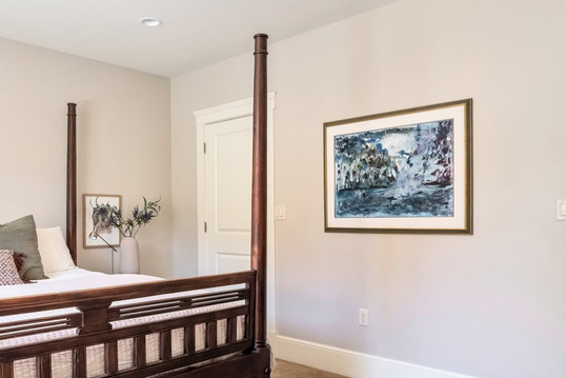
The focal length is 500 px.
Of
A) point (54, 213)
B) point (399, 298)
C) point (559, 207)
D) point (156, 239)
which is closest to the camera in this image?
point (559, 207)

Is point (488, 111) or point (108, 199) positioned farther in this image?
point (108, 199)

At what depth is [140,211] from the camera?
4610 millimetres

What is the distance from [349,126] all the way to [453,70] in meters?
0.74

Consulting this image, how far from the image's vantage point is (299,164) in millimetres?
3930

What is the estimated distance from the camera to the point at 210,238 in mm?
4579

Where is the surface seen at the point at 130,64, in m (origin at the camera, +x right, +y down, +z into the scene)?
(-1.36, -1.08, 4.52)

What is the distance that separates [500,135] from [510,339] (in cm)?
115

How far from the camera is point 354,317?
11.6ft

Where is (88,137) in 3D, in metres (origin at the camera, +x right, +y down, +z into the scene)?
(-1.67, -0.43, 4.27)

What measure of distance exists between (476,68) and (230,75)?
2052 mm

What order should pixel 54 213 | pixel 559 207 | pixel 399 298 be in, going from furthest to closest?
pixel 54 213
pixel 399 298
pixel 559 207

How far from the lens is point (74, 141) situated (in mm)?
4026

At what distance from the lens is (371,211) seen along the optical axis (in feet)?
11.4

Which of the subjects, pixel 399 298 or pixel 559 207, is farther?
pixel 399 298

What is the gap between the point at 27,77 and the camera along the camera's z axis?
3.89m

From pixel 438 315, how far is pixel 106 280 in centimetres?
205

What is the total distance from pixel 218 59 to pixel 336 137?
1430 mm

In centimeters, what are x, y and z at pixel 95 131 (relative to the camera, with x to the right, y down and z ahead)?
(-163, -49, 432)

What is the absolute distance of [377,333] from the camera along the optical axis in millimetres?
3415

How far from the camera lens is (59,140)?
4039mm

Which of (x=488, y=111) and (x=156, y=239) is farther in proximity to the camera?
(x=156, y=239)

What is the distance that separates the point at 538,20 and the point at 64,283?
9.73 ft
